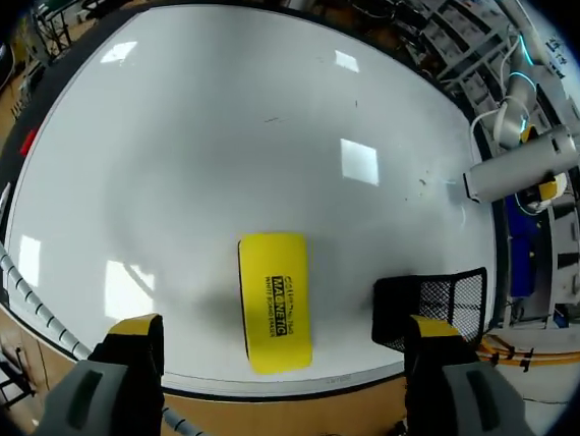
Who is nearer to the camera, the spot at (459,271) or the spot at (256,248)?
spot at (256,248)
What is the range offset of the spot at (389,378) behind the spot at (229,403), in metres?
0.049
how far the spot at (163,286) from the spot at (229,403)
[metres]
0.128
